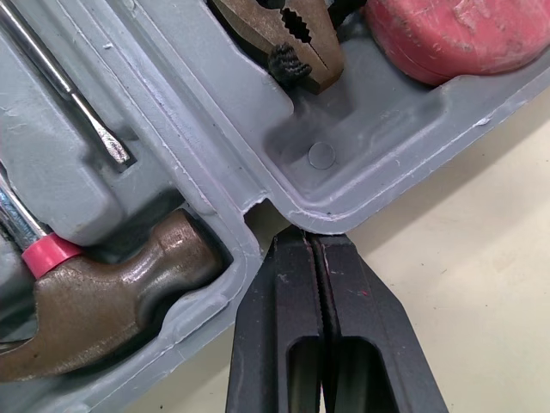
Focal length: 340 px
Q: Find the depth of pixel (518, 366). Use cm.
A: The camera is 10.2 cm from pixel (518, 366).
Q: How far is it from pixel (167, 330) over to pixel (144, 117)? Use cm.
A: Looks like 5.4 cm.
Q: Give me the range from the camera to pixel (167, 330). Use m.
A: About 0.085 m from the camera.
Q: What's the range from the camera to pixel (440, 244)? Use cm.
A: Approximately 10.2 cm.
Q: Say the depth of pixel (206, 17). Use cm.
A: 8.9 cm from the camera.
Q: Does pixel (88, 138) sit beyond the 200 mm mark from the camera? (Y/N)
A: N.
